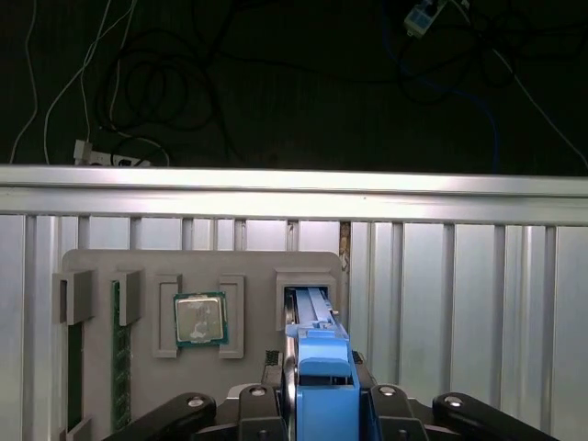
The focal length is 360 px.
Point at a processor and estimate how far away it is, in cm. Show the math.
Location: (200, 321)
Edges: (199, 293), (202, 345)
Size in pixels = √((202 - 199)² + (345 - 293)²) = 52 px
Real size ≈ 3.7 cm
Distance = focal length × real size / size in pixels = 360 × 3.7 / 52 = 25.6 cm
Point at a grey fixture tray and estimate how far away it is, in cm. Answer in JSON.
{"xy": [249, 266], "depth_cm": 26.7}
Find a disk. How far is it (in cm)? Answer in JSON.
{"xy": [324, 367], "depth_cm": 11.6}
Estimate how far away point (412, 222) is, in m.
0.278
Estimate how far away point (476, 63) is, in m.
1.106
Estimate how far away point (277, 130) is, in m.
1.098
